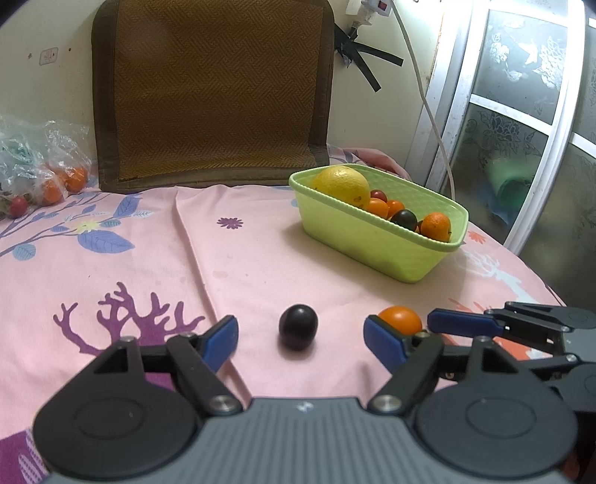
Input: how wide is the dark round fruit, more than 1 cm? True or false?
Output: true
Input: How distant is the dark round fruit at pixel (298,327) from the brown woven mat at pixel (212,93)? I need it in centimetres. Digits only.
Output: 35.4
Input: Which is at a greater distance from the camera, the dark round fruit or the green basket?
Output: green basket
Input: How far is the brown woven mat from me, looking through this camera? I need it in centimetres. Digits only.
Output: 33.4
